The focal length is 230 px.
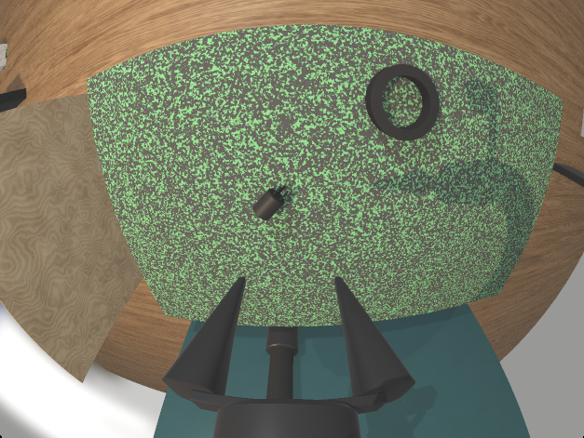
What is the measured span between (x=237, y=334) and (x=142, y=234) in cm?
45.6

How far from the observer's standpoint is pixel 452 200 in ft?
1.135

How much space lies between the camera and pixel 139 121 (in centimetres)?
28.8

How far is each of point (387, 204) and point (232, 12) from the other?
97.3 cm

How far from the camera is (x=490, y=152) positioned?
0.296 meters

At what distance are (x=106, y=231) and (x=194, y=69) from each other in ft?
1.745

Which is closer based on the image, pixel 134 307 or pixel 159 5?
pixel 159 5

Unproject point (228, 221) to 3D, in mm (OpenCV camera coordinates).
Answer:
(-106, 5, 375)

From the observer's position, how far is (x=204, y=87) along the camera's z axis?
26.9 cm

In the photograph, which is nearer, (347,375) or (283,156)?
(283,156)

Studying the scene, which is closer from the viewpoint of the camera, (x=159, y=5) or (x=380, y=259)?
(x=380, y=259)

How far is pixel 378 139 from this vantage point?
302mm

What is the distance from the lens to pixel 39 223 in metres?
0.276

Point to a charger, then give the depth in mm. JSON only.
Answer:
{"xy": [269, 203], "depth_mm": 322}

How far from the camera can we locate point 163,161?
322 mm

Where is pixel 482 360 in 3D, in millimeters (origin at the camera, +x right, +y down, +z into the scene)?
(612, 465, 457)

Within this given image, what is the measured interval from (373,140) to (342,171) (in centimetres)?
6.6

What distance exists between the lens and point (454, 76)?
0.792 feet
